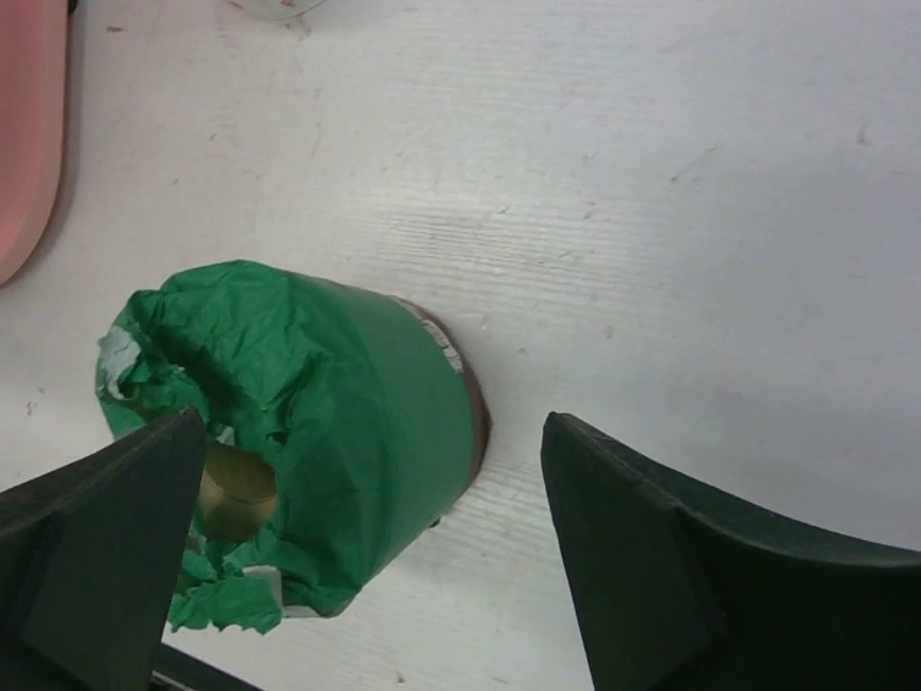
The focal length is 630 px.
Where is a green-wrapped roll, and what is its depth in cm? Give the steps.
Pixel: (323, 375)
Opposite edges: (246, 262), (353, 597)
Size in the image = √((353 − 246)² + (597 − 262)²) = 352 px
Actual size ≈ 10.5 cm
Depth = focal length × actual size / size in the image = 630 × 10.5 / 352 = 18.8 cm
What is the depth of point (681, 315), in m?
0.256
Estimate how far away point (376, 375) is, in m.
0.187
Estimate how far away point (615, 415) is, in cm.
26.6
